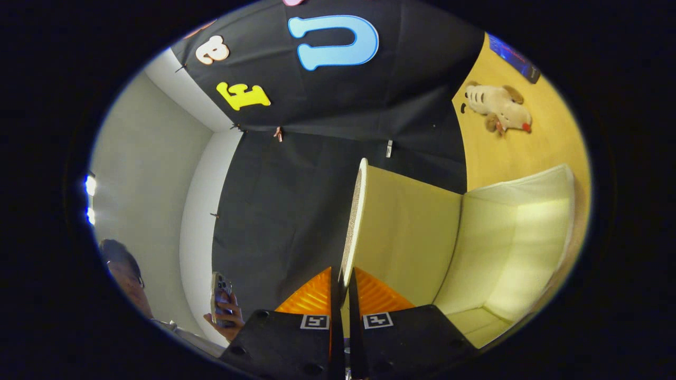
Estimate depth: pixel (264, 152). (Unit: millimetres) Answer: 1112 mm.
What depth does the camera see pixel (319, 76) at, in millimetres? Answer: 582 mm.
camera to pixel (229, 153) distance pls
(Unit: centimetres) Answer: 138.5 cm.
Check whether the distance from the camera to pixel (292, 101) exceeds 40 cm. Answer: Yes.
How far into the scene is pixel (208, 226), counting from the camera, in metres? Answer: 1.252 m.
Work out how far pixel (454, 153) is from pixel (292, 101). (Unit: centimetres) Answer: 93.2 cm.
